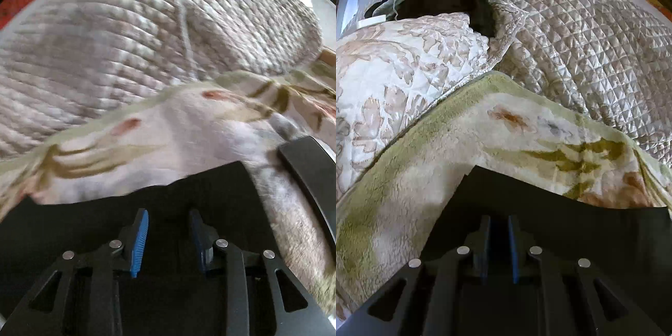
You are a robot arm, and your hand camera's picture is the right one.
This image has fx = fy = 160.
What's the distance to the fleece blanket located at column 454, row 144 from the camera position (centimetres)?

Estimated at 16.7cm.

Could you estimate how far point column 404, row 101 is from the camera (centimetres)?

It's roughly 15.4cm from the lens.

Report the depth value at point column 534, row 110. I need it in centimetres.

Approximately 28.2cm.

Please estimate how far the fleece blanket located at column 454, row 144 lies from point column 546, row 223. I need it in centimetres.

Straight line: 12.4cm.

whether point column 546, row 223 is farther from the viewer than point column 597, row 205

no

